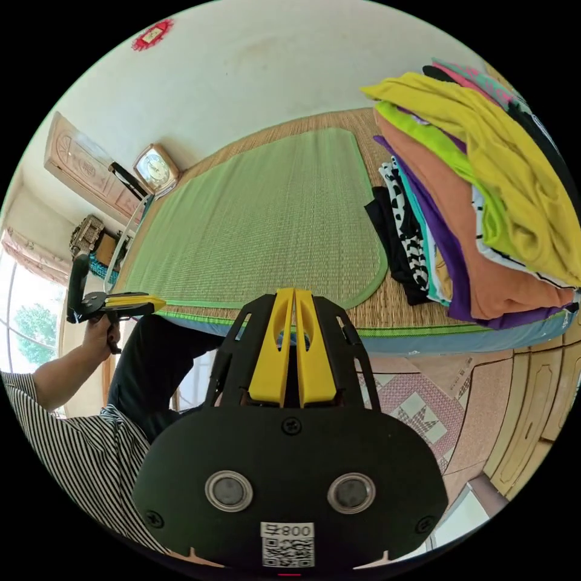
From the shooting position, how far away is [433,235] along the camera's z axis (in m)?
0.17

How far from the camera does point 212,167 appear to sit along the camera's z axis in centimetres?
75.3

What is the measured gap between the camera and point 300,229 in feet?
1.26

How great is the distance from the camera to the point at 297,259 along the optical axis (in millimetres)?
360

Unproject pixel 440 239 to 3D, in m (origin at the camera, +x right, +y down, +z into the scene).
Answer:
(0.187, -0.071, 0.157)

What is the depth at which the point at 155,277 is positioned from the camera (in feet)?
1.92

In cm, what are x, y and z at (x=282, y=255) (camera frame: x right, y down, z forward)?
(-2.4, -9.2, 37.6)

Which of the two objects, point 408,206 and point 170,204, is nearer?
point 408,206

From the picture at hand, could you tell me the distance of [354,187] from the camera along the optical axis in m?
0.37

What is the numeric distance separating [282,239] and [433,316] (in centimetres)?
35.7

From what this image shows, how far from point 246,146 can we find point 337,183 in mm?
707

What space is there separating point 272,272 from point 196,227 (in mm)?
445

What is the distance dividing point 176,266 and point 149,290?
0.20 metres

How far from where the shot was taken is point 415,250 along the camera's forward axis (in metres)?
0.23

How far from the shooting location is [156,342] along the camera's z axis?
458 millimetres

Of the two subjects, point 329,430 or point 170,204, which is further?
point 170,204

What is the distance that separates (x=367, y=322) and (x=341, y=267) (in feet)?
0.39

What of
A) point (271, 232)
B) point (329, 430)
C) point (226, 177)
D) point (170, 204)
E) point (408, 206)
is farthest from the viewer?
point (170, 204)

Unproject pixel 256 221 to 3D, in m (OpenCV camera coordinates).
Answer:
(-0.101, -0.209, 0.446)

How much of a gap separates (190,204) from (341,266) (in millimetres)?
810

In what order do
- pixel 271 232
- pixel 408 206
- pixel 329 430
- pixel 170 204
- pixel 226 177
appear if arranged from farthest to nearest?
pixel 170 204 > pixel 226 177 > pixel 271 232 > pixel 408 206 > pixel 329 430

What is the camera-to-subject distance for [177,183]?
93.4 cm

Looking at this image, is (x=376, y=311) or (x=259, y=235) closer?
(x=376, y=311)
